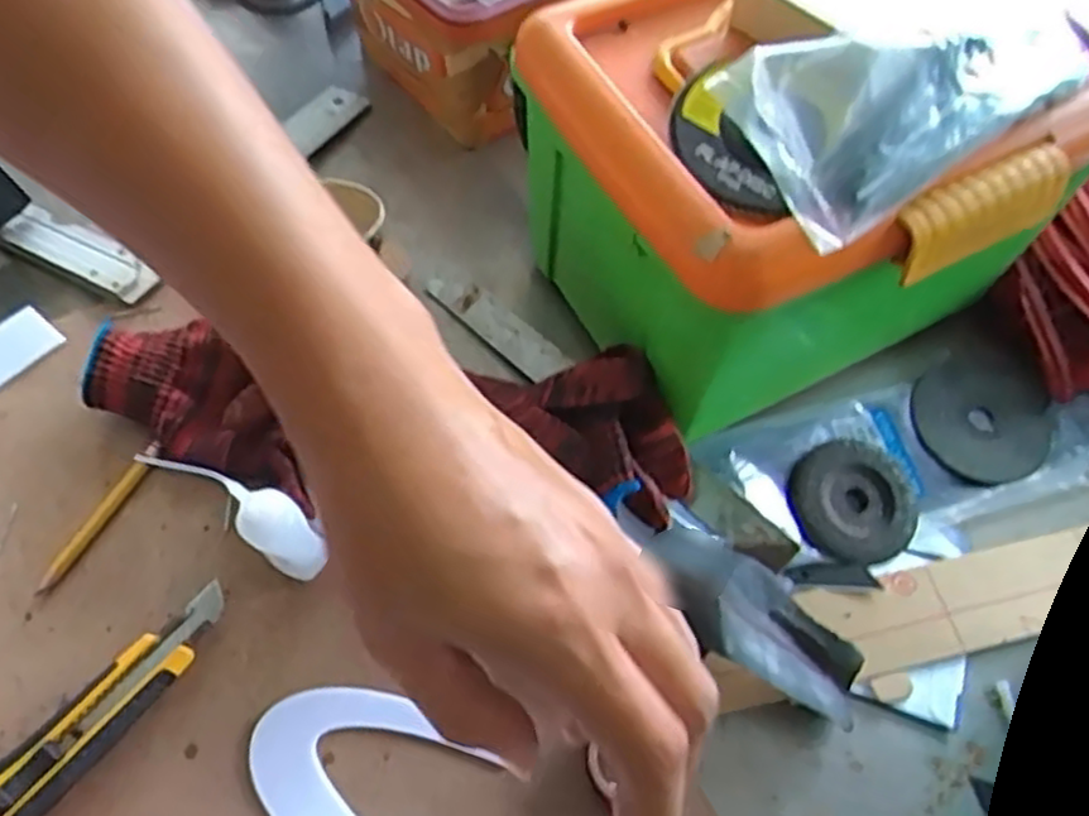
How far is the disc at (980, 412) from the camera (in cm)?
55.6
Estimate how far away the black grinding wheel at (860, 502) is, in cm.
51.3
